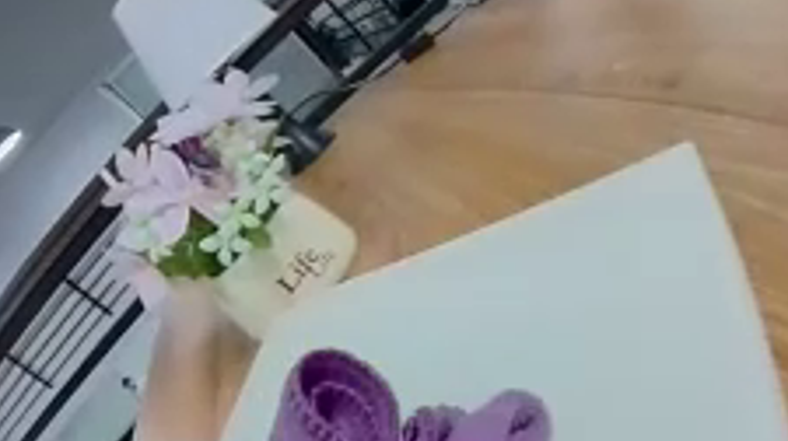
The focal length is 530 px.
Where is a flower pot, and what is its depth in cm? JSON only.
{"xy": [313, 250], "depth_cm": 42.5}
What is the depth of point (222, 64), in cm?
69.4
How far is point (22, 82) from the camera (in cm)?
451.1
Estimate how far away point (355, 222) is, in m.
0.516
